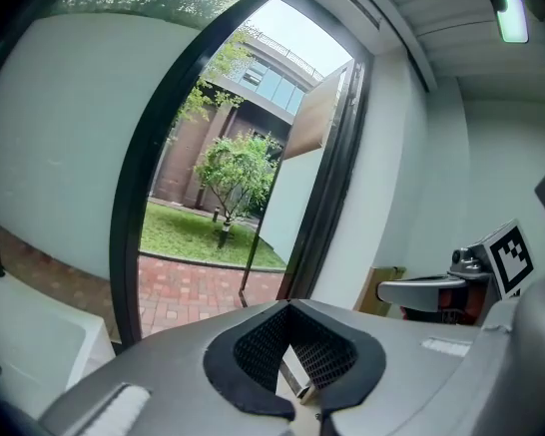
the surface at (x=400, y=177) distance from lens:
0.53 metres.
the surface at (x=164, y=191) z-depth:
5.57 metres.
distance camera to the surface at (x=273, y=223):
1.25 metres.
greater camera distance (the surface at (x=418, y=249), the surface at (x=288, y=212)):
The surface at (x=288, y=212).
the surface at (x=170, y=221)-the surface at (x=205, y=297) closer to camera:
The surface at (x=205, y=297).
